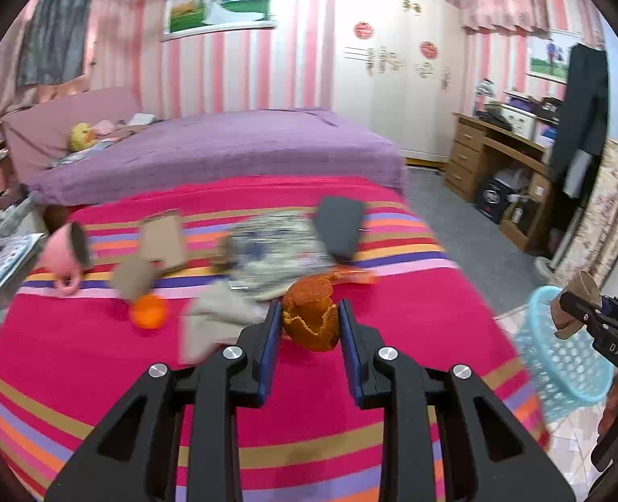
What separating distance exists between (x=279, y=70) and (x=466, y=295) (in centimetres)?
292.8

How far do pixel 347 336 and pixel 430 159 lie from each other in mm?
2981

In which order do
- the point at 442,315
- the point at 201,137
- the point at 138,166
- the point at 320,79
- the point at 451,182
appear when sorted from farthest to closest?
1. the point at 320,79
2. the point at 451,182
3. the point at 201,137
4. the point at 138,166
5. the point at 442,315

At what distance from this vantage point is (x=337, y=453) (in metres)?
0.137

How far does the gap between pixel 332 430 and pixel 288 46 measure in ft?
10.176

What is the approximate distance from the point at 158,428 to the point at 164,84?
325.1cm

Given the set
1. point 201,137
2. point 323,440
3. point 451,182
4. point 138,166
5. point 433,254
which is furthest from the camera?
point 451,182

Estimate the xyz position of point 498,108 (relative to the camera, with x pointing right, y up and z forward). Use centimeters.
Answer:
(170.8, 127.1, 146.4)

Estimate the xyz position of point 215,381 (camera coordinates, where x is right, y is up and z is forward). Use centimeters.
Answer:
(-2.7, -3.8, 6.2)

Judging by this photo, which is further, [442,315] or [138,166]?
[138,166]

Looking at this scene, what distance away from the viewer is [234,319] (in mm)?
210

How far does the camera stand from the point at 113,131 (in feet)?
4.904

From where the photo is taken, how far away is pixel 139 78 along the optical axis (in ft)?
6.171

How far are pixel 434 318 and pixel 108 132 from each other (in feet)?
8.116

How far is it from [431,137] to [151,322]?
296.9 centimetres

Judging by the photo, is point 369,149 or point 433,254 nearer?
point 433,254

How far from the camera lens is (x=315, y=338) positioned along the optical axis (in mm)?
111

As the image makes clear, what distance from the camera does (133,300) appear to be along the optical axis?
225 millimetres

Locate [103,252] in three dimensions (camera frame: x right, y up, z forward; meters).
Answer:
(-0.330, -0.004, 0.299)

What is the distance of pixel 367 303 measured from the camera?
0.856 feet

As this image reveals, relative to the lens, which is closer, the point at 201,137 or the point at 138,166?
the point at 138,166

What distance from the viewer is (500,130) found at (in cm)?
129.0

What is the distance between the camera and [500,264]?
3.808 ft
